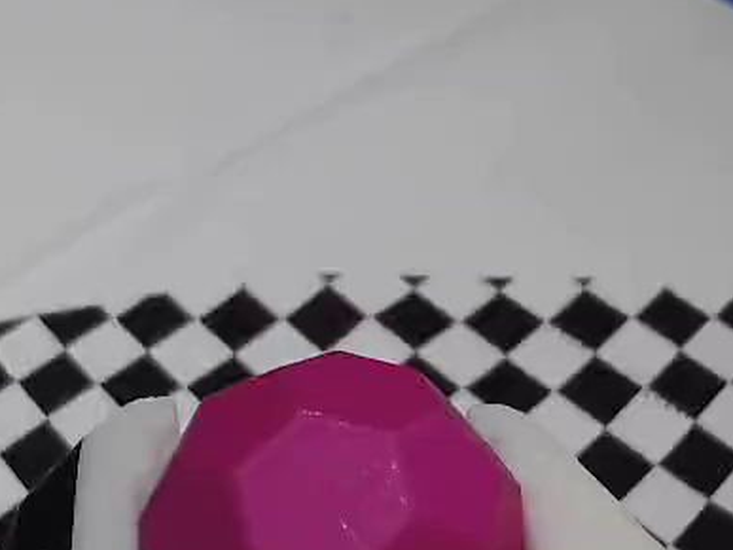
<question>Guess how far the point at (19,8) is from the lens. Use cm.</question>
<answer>46.8 cm</answer>
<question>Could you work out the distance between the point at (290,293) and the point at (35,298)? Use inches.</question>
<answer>3.5 in</answer>
